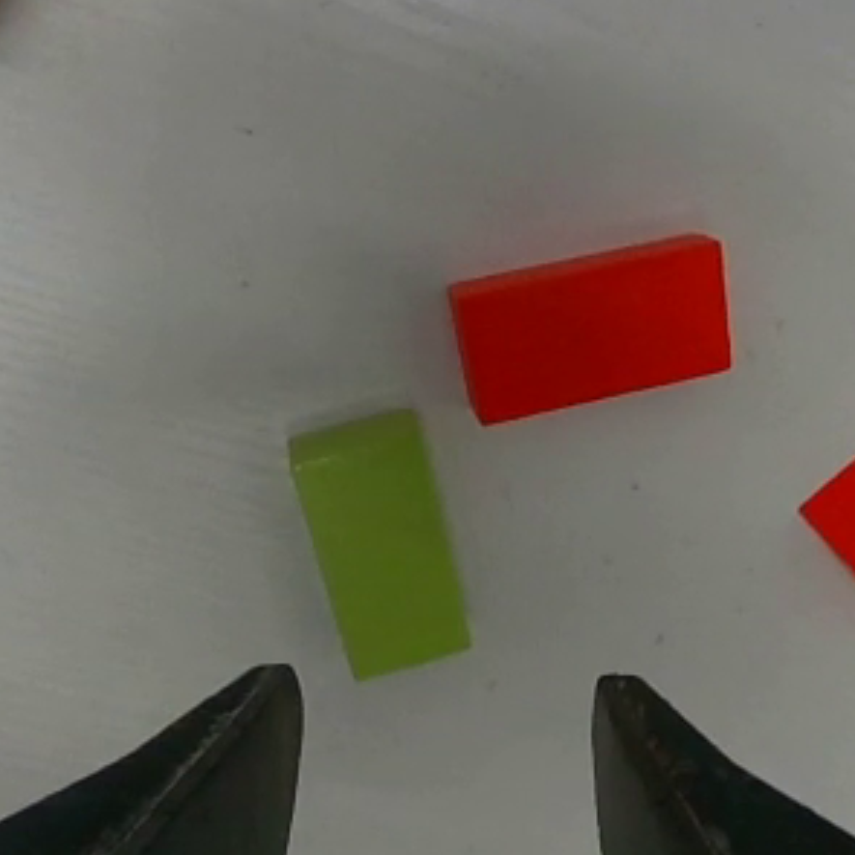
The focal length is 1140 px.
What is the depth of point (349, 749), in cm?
25.3
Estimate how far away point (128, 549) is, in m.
0.223
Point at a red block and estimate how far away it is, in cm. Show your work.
Position in the image: (572, 331)
Edge pixels: (461, 356), (725, 301)
Size in pixels = √((725 - 461)² + (356 - 301)²) = 270 px
Real size ≈ 5.0 cm
Distance from the camera = focal length · real size / size in pixels = 1140 · 5.0 / 270 = 21.1 cm
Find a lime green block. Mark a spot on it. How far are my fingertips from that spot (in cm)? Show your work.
Where the fingertips would meet: pixel (444, 694), depth ≈ 14.9 cm
Lime green block: pixel (360, 473), depth ≈ 21.2 cm
Ahead = object depth - fingertip depth = 21.2 - 14.9 = 6.3 cm
Right of the fingertips ≈ -1.8 cm
Down from the fingertips ≈ -3.4 cm
Straight-line distance = √(ahead² + right² + down²) = √(6.3² + (-1.8)² + (-3.4)²) = 7.4 cm
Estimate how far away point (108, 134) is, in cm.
18.9
